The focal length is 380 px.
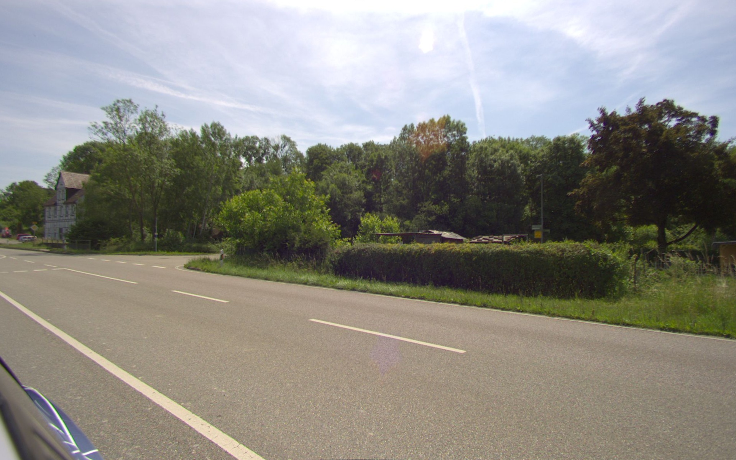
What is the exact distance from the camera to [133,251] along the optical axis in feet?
124

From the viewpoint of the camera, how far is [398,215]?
51105mm

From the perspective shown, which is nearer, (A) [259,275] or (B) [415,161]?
(A) [259,275]

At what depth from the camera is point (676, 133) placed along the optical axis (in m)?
26.1

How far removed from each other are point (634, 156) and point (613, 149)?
14.4 ft

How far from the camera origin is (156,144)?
41.1 meters

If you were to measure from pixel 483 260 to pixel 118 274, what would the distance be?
49.8ft

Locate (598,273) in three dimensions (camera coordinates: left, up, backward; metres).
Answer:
(-6.16, -1.13, -9.99)

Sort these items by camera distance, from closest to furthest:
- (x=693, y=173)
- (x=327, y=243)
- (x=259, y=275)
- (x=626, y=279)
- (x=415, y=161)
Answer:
(x=626, y=279)
(x=259, y=275)
(x=327, y=243)
(x=693, y=173)
(x=415, y=161)

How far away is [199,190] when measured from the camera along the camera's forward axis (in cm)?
4284

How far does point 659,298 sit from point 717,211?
2565 centimetres

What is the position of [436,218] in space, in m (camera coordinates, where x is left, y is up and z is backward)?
(-9.11, 1.21, -47.24)

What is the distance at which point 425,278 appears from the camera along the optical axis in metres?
13.7

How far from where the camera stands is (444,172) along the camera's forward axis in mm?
53058

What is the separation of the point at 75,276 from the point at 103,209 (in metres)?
48.2

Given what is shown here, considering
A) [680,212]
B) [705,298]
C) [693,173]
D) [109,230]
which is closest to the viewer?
[705,298]

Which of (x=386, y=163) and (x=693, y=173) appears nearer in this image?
(x=693, y=173)

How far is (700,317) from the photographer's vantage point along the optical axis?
6.69 metres

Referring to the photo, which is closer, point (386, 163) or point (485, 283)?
point (485, 283)

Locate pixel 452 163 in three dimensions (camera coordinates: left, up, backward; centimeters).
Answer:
(-1301, 909, -5519)

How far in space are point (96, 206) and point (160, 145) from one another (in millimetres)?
21906

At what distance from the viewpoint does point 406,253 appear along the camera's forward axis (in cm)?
1431

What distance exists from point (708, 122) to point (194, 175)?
49373mm
